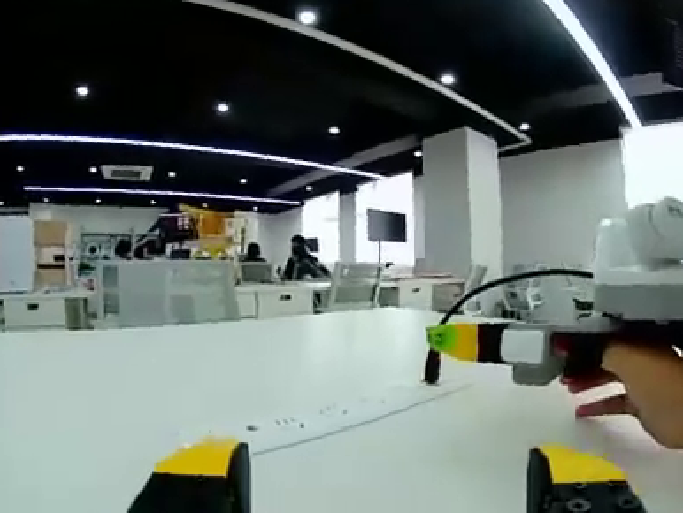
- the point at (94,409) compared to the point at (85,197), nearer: The point at (94,409).
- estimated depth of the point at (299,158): 236.4 inches.
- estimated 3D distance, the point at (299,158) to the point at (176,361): 228.7 inches.
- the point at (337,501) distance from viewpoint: 7.1 inches.
